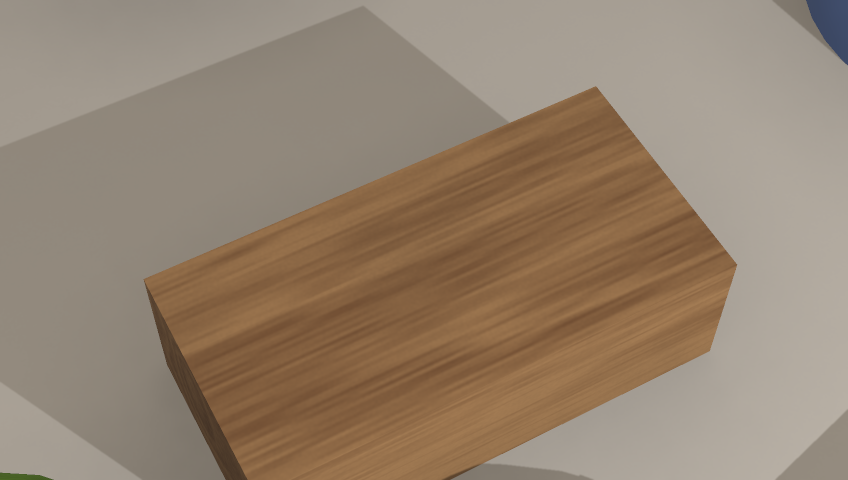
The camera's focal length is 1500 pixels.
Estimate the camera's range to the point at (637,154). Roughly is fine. The point at (637,154) is at a depth of 31 centimeters.
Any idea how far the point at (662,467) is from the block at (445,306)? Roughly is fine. The actual distance between the point at (662,467) and the block at (445,306) is close to 6 centimeters.
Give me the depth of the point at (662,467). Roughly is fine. Relative to the camera, the point at (662,467) sits at a depth of 30 centimeters.
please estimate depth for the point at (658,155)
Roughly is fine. The point at (658,155) lies at roughly 35 centimeters from the camera.
